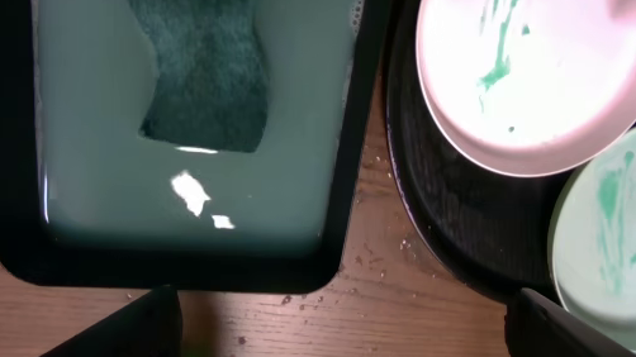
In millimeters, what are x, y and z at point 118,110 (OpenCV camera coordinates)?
(-115, -39, 243)

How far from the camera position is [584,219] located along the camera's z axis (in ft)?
0.99

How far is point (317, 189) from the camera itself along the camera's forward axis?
27.6cm

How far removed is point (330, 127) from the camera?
0.859ft

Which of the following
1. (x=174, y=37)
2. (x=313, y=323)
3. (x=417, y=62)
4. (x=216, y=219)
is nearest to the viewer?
(x=174, y=37)

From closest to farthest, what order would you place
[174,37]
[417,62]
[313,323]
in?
1. [174,37]
2. [417,62]
3. [313,323]

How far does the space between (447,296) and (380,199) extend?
10.7 cm

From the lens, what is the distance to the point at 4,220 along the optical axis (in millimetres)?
254

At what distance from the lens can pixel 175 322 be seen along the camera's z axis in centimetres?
9.7

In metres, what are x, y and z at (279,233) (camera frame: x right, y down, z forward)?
(-0.026, 0.037, 0.284)

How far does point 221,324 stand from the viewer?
309mm

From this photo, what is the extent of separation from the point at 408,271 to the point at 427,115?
122 mm

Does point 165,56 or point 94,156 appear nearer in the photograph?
point 165,56

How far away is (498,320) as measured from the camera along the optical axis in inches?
13.43

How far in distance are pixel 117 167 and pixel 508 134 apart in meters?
0.26

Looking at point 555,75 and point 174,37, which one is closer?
point 174,37

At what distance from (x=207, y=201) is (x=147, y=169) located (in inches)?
1.60

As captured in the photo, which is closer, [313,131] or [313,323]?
[313,131]

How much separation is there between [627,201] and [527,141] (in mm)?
105

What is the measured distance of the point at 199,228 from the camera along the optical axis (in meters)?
0.28

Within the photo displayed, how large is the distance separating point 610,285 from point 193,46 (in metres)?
0.36

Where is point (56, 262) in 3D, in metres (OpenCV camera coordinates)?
(-0.160, 0.052, 0.264)

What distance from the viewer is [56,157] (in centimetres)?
24.8
